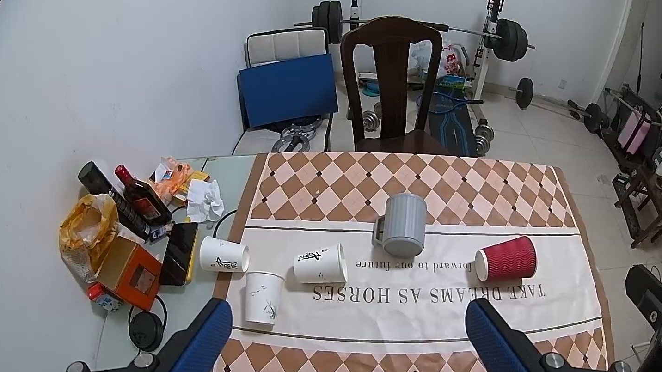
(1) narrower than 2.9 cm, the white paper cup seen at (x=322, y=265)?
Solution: No
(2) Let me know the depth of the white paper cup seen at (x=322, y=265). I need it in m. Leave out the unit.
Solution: 0.509
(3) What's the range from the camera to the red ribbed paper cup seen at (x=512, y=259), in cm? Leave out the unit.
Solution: 48.1
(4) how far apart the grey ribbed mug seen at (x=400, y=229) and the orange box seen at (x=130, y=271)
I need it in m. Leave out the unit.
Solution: 0.561
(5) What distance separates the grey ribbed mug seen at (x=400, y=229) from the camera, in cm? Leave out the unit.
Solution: 52.8
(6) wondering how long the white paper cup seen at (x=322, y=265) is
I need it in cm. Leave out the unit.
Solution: 10.1
